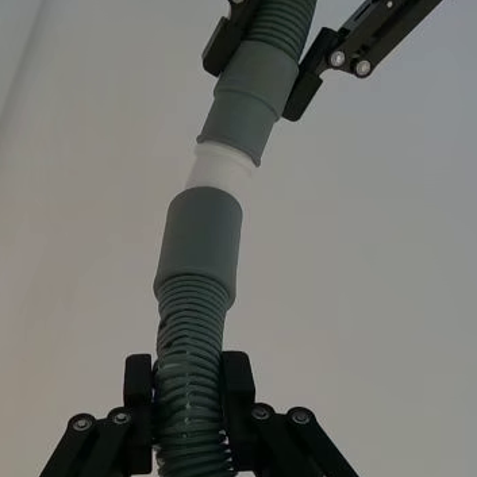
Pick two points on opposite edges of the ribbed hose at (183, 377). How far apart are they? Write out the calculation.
Actual span ≈ 1.9 cm
Endpoints: (156, 378), (218, 377)
Span in pixels = √((218 − 156)² + (378 − 377)²) = 62 px
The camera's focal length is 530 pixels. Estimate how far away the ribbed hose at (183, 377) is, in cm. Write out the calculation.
Depth = focal length × actual span / span in pixels = 530 × 1.9 / 62 = 16.2 cm
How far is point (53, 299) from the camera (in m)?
0.429
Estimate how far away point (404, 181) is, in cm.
44.6
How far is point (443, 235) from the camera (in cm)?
44.9
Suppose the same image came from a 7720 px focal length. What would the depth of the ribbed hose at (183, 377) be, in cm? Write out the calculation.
Depth = focal length × actual span / span in pixels = 7720 × 1.9 / 62 = 236.6 cm
